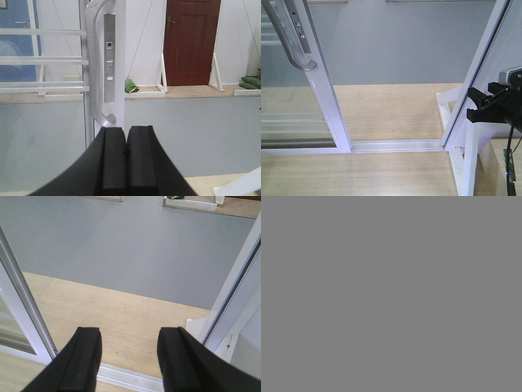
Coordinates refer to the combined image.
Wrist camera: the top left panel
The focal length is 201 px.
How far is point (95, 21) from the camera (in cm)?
42.0
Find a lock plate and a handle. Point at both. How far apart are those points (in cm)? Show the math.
Lock plate: pixel (109, 57), depth ≈ 48.5 cm
Handle: pixel (93, 61), depth ≈ 46.9 cm
Gap in the image plane ≈ 3.8 cm
Depth gap = 48.5 − 46.9 = 1.6 cm
Distance = √(gap in the image plane² + depth gap²) = √(3.8² + 1.6²) = 4.1 cm
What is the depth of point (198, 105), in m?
2.701
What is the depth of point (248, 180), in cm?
98.2
